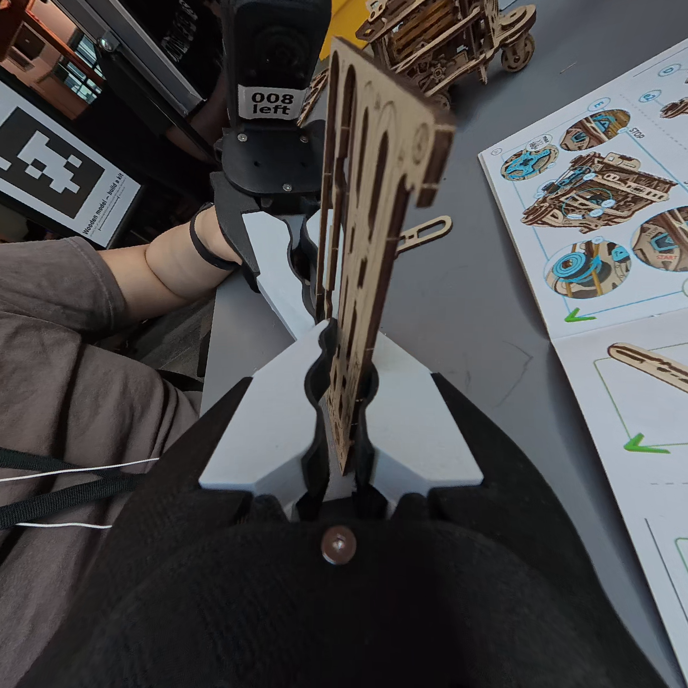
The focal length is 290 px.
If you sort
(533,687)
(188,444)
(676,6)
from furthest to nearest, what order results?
(676,6), (188,444), (533,687)

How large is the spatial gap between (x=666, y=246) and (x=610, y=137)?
80mm

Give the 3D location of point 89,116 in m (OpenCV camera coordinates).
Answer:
(-0.837, -0.746, 0.948)

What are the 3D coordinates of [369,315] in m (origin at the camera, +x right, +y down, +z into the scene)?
(0.007, -0.008, 0.083)

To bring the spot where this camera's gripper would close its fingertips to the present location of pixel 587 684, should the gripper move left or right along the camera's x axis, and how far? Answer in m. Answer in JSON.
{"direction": "right", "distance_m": 0.033}

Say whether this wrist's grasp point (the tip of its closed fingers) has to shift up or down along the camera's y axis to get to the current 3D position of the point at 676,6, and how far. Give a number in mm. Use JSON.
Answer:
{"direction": "up", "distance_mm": 182}

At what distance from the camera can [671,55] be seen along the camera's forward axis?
155 millimetres

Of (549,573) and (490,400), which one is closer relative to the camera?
(549,573)

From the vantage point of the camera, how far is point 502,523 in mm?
57

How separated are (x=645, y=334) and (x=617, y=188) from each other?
0.08m

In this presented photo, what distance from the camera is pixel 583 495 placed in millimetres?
107

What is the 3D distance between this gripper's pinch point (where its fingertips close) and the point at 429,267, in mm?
81

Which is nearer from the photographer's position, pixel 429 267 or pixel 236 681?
pixel 236 681

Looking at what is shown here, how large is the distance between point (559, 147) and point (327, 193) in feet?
0.50

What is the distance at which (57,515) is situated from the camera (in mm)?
226

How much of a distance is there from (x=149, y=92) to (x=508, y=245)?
84.2 centimetres

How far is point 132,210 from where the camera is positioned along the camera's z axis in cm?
73.0

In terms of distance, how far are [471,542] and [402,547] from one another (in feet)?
0.04

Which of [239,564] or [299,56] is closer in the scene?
[239,564]

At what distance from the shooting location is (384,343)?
0.367 feet

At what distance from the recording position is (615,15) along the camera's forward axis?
18.9 centimetres

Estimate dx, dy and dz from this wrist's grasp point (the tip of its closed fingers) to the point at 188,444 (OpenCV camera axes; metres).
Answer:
(-0.038, 0.038, -0.080)

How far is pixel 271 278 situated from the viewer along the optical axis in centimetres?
17.2

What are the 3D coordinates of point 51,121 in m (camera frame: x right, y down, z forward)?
(-0.620, -0.471, 0.611)

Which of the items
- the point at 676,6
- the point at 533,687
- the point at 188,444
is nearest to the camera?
the point at 533,687

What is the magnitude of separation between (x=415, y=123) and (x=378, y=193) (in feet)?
0.07

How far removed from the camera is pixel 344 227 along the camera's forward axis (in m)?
0.10
